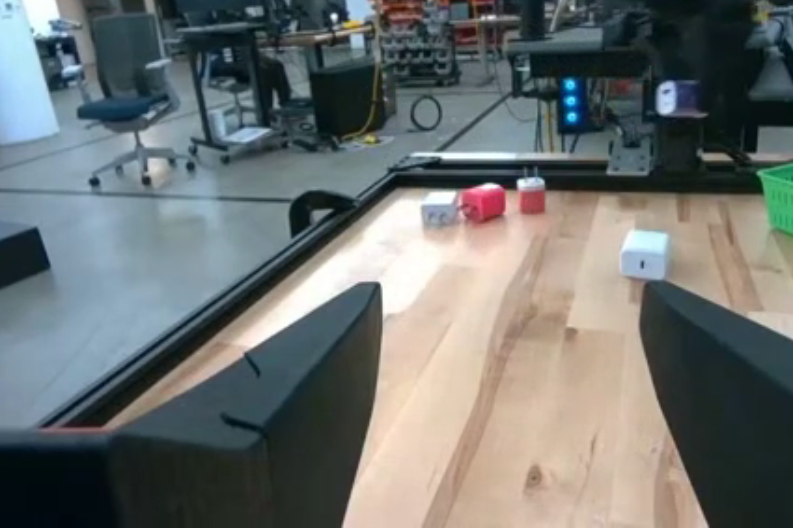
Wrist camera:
To keep a tool well away from the red charger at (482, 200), on which side of the white cube at (648, 245) should it wait, right or left in the image?
right
Scanning the image like a line of English text, which would you come to first, the red charger or the white cube at (648, 245)?
the red charger
